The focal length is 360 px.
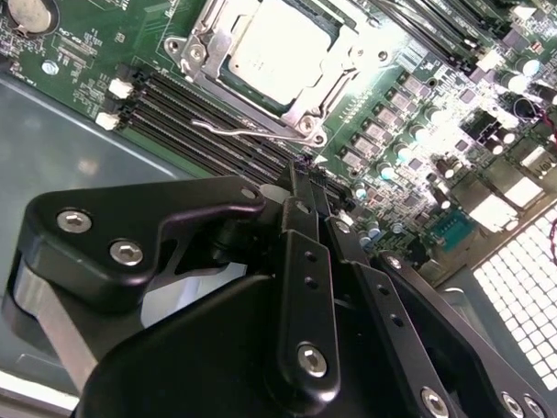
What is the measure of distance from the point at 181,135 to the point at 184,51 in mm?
47

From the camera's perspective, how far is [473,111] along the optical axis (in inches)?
8.05

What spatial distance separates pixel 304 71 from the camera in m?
0.186

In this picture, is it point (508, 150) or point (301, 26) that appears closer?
point (301, 26)

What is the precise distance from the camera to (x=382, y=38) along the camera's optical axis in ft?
0.602

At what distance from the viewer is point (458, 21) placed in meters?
0.177

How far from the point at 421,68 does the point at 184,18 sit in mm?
126

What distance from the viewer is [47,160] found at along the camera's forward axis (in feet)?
0.701

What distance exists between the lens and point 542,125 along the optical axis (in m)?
0.203

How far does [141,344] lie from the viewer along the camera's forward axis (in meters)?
0.060

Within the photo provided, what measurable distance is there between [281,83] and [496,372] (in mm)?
155

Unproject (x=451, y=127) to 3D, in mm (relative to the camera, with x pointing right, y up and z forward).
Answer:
(100, 47, 209)

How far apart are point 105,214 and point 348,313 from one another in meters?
0.061

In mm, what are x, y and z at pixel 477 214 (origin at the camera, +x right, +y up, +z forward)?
(113, -3, 207)

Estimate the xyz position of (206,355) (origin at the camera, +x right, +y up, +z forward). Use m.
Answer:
(-0.013, -0.026, 0.064)

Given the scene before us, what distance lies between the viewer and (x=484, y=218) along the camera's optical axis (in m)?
0.208

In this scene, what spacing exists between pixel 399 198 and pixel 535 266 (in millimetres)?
81

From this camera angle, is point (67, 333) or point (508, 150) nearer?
point (67, 333)

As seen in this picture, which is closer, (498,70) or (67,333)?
(67,333)

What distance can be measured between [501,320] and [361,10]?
0.174 meters

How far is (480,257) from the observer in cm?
21.8

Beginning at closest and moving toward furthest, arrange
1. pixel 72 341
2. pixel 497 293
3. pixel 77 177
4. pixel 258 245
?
pixel 72 341 → pixel 258 245 → pixel 497 293 → pixel 77 177

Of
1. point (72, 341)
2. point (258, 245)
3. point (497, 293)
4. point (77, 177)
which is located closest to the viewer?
point (72, 341)
